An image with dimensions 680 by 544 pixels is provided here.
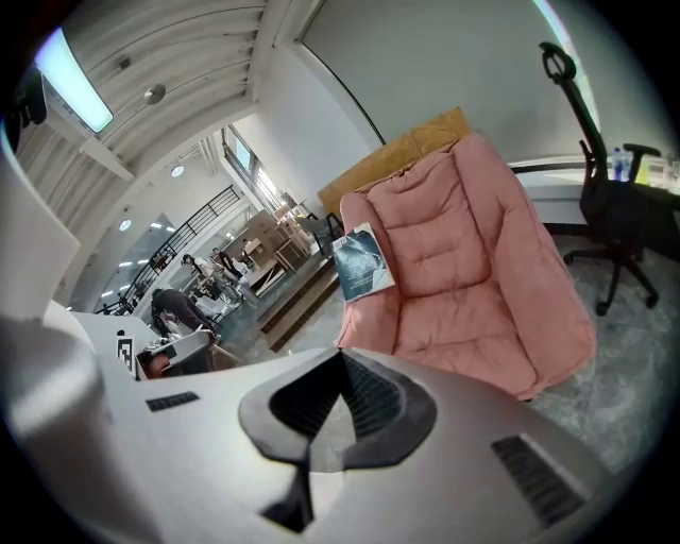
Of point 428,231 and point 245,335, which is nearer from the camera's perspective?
point 428,231

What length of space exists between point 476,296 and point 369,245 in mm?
406

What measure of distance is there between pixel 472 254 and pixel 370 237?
0.364 meters

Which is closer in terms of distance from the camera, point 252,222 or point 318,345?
point 318,345

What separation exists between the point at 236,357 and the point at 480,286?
254.3cm

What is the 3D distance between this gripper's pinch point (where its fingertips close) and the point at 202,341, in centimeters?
21.1

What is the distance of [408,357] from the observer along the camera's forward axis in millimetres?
428

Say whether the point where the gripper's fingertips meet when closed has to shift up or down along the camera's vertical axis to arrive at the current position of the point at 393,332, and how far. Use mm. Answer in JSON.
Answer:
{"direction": "down", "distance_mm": 138}

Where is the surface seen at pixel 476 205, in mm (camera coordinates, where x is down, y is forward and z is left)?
(-223, 413, -455)

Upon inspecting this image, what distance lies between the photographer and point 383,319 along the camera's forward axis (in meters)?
0.481

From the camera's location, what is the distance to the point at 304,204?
242.2cm

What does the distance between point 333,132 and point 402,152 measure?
820 millimetres

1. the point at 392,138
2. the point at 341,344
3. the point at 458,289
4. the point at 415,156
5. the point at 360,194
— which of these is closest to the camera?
the point at 341,344

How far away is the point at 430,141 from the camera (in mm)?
860

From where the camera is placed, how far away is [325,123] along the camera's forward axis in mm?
1320

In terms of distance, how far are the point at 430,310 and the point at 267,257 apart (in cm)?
314.2

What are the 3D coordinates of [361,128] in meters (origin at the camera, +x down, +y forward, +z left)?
(-1.383, 1.216, -0.218)

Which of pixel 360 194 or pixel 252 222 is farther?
pixel 252 222

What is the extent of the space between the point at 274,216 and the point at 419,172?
2.701 meters

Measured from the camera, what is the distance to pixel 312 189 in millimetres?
2366

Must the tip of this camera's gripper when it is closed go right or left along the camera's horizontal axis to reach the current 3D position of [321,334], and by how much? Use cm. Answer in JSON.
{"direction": "left", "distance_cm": 15.5}

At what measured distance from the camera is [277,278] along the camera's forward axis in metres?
2.695

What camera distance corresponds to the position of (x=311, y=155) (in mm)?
1801

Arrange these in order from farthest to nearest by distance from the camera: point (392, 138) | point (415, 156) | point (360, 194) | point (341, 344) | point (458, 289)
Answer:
point (392, 138), point (415, 156), point (360, 194), point (458, 289), point (341, 344)

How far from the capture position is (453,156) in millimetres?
431

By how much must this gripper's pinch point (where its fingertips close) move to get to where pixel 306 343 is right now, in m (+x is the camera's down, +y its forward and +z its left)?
(0.622, 1.334, 0.301)

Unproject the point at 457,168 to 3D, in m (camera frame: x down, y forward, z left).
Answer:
(-0.374, 0.436, -0.423)
